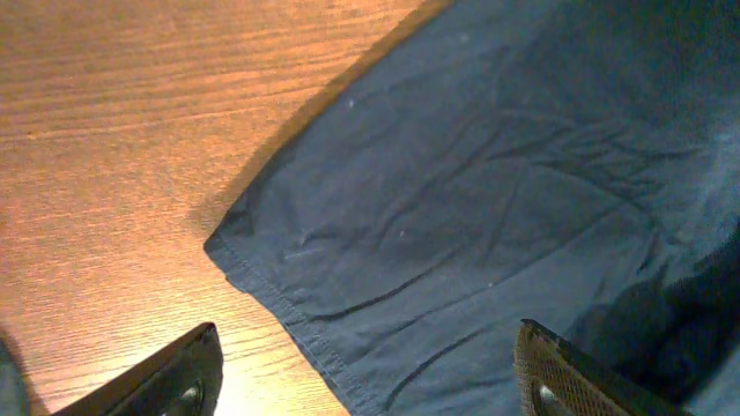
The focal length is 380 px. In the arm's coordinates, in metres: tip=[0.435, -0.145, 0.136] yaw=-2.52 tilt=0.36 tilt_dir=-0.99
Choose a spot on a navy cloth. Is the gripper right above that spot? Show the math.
Navy cloth: at (502, 191)
Spot straight below the gripper: (365, 241)
Error right in the image: about 0.086 m
Error up in the image: about 0.033 m
Image right, in the arm's axes = (cos(yaw), sin(yaw)) = (cos(-2.52), sin(-2.52)) = (-0.813, -0.582)
Image up, in the arm's axes = (-sin(yaw), cos(yaw)) = (0.582, -0.813)
Move = error right * image right + error up * image up = 0.086 * (-0.813, -0.582) + 0.033 * (0.582, -0.813) = (-0.051, -0.077) m
Target = tip + move = (0.435, -0.145) + (-0.051, -0.077) = (0.384, -0.222) m
Distance to move = sqrt((-0.051)^2 + (-0.077)^2) = 0.092 m
Lined up (within 0.02 m)? 0.092 >= 0.02, so no
